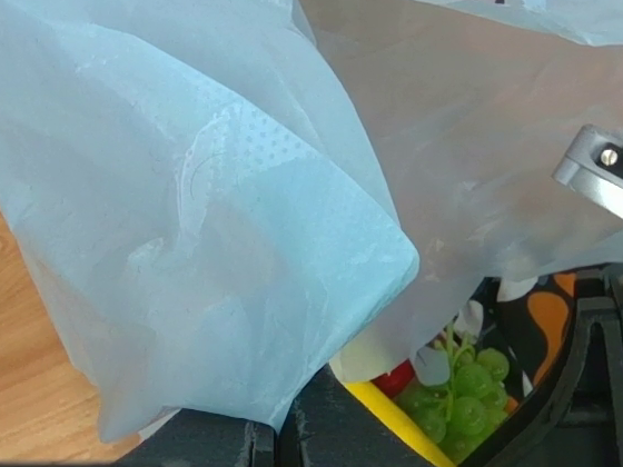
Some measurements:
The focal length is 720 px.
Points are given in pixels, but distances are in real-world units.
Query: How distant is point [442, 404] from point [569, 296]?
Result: 11 cm.
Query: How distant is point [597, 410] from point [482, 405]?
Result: 11 cm.
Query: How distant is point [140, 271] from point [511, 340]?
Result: 34 cm.
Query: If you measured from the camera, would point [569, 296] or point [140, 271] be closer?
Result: Point [140, 271].
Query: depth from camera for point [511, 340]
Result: 41 cm.
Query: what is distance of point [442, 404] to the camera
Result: 36 cm.
